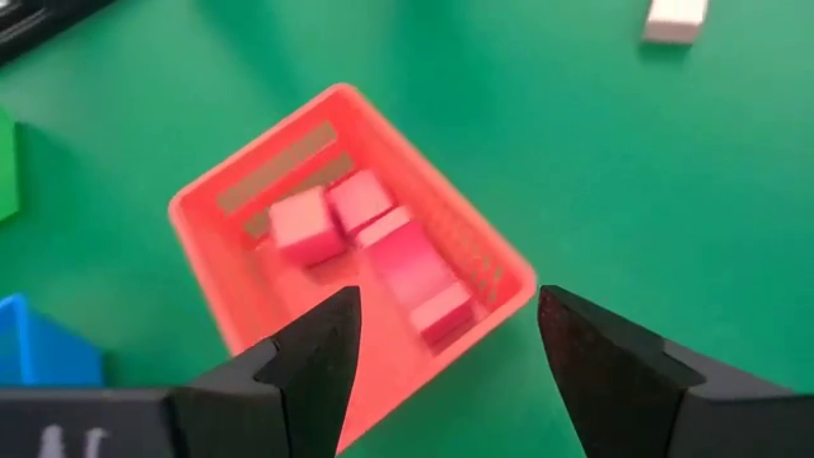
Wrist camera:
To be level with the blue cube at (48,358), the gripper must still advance 6.5 centimetres.
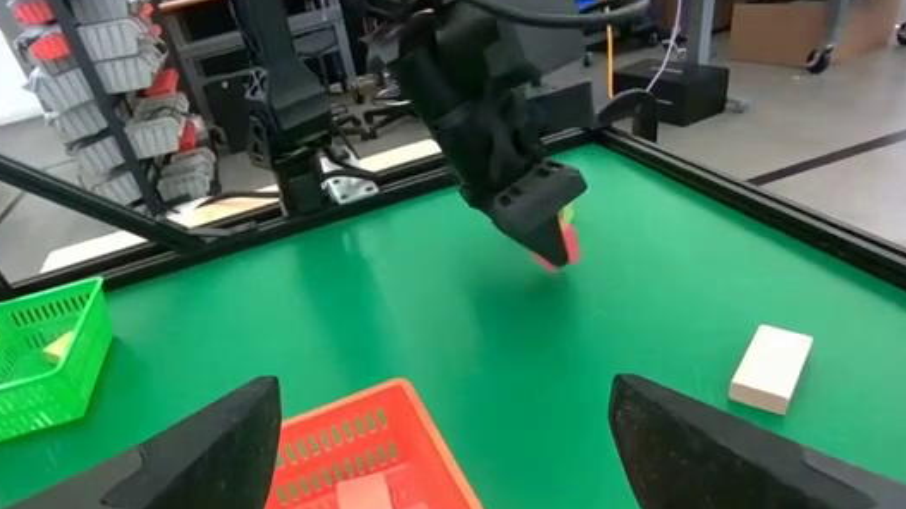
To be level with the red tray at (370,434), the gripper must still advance 17.9 centimetres.
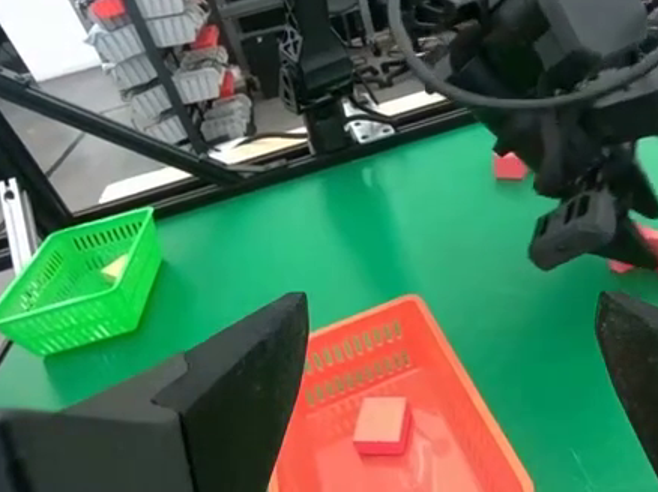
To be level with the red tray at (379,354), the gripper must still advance 17.7 centimetres.
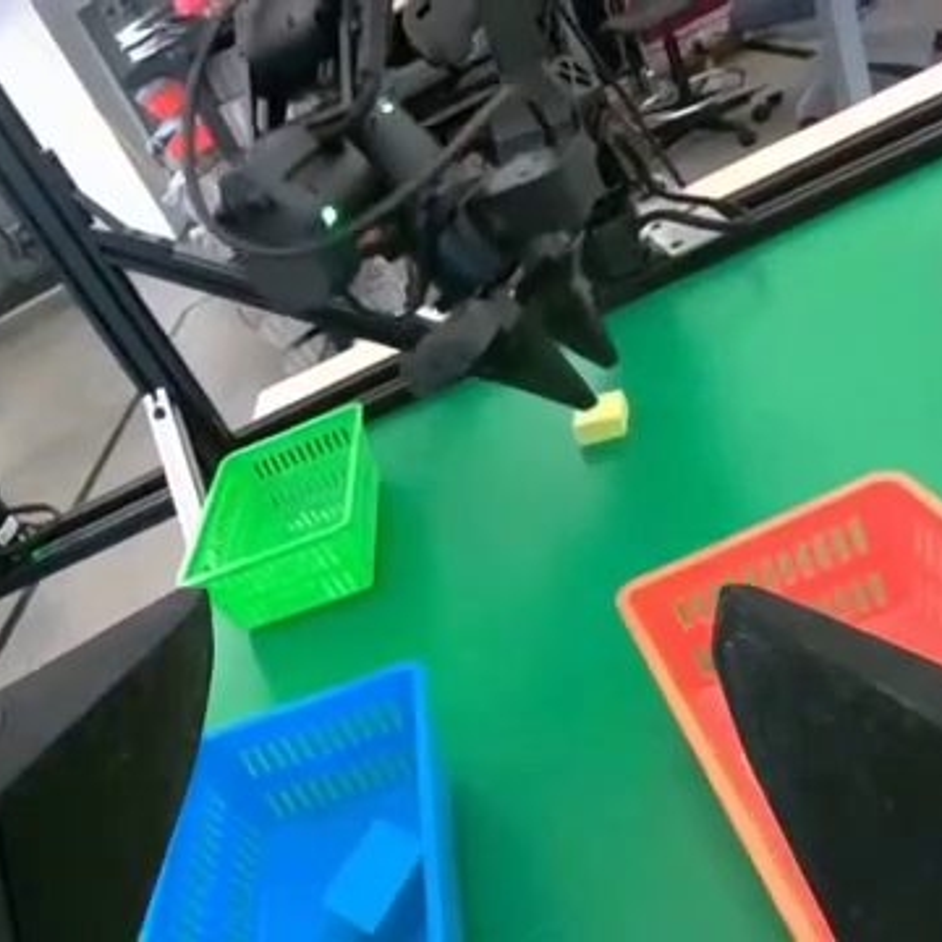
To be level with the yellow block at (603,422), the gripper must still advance 38.2 centimetres.
